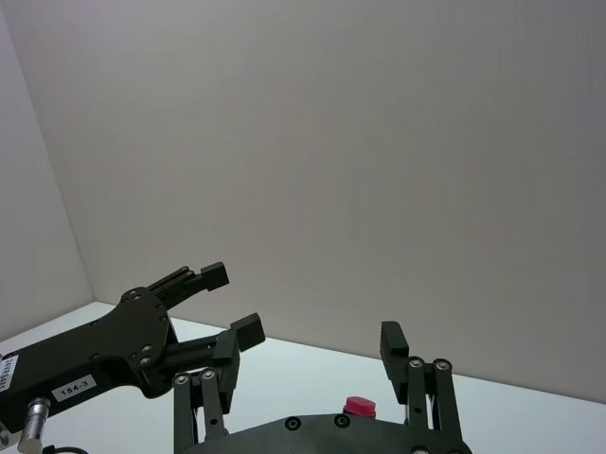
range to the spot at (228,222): 52.7 centimetres.
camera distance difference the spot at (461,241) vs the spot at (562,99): 7.5 centimetres.
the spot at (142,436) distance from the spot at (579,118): 50.4 centimetres.
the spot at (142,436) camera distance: 39.8 centimetres.
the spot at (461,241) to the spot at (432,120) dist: 11.8 centimetres.
